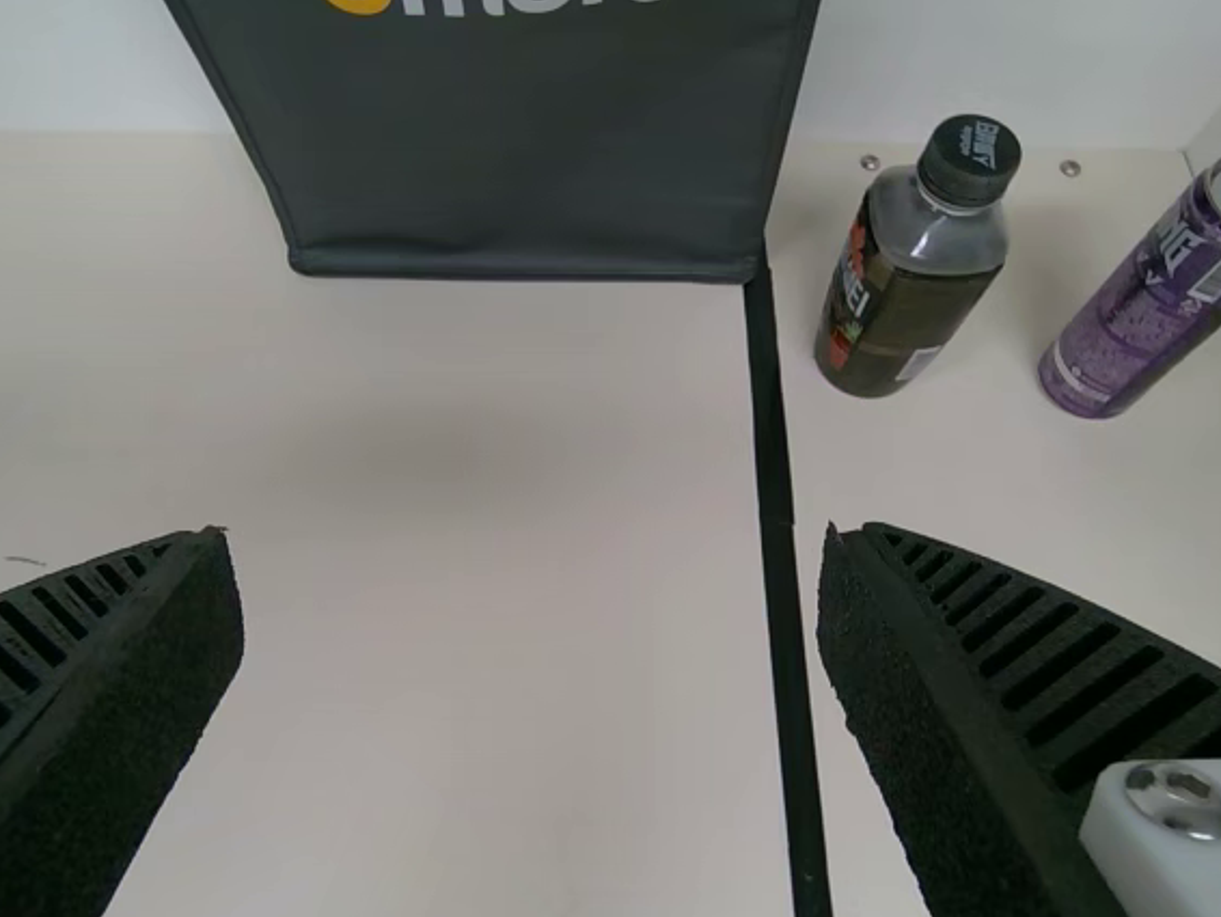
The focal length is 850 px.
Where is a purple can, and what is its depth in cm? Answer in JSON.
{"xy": [1209, 257], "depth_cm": 38.7}
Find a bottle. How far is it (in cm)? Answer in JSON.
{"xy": [926, 247], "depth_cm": 39.8}
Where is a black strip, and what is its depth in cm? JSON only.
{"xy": [764, 357], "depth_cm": 52.3}
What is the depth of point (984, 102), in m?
0.58
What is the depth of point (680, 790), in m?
0.41
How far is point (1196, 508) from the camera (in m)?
0.49
